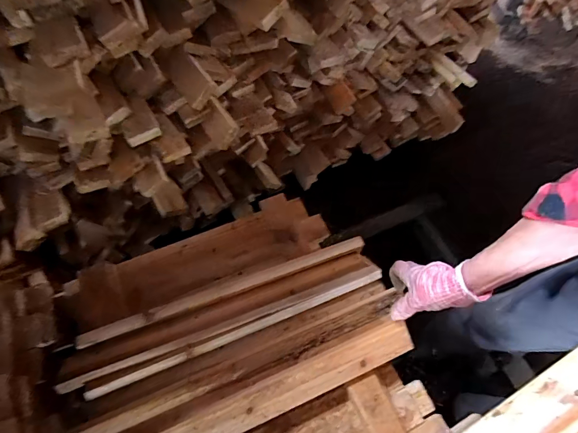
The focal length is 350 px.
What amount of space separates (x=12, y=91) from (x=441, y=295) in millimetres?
654

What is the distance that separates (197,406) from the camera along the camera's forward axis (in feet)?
1.687

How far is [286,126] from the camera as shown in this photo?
0.886m

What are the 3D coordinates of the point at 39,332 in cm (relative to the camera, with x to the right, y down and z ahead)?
(-39.4, 18.4, 55.0)

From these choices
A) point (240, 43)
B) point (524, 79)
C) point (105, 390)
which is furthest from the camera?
point (524, 79)

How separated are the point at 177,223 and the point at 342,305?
54.5cm

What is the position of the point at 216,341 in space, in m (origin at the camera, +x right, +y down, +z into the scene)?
(-0.114, 0.196, 0.546)

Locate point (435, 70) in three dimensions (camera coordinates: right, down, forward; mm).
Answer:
(406, -403, 963)

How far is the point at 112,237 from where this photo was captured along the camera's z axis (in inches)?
32.46

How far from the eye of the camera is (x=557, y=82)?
1523 millimetres

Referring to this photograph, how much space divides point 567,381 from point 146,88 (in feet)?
2.289

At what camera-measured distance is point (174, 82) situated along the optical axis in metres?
0.598

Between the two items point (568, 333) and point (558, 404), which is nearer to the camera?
point (558, 404)

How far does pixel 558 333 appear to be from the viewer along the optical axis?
0.549 metres

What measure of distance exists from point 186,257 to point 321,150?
487 millimetres

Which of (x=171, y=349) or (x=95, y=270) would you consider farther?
(x=95, y=270)

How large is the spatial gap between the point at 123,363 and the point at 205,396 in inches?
5.18

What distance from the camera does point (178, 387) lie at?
52.0 cm

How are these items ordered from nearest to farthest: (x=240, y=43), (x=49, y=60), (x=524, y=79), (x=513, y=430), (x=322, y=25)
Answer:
(x=513, y=430), (x=49, y=60), (x=240, y=43), (x=322, y=25), (x=524, y=79)

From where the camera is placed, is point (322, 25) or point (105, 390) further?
point (322, 25)

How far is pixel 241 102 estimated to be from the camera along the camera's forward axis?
0.694 m

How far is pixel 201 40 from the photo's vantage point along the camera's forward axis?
594mm

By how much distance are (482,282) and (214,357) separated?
1.322 ft
